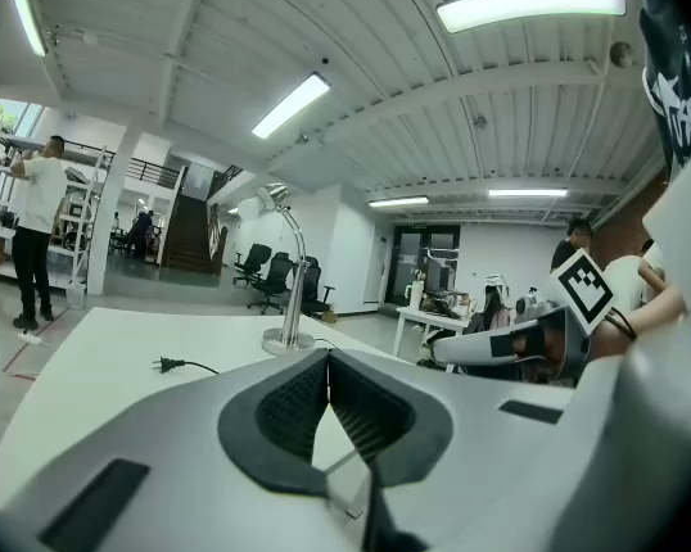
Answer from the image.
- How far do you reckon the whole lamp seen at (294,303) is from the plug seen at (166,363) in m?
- About 0.33 meters
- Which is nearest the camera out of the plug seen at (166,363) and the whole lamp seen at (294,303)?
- The plug
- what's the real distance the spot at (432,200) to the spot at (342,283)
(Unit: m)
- About 2.73 meters
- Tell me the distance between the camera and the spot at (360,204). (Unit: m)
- About 4.24 meters
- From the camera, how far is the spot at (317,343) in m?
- About 0.61 meters
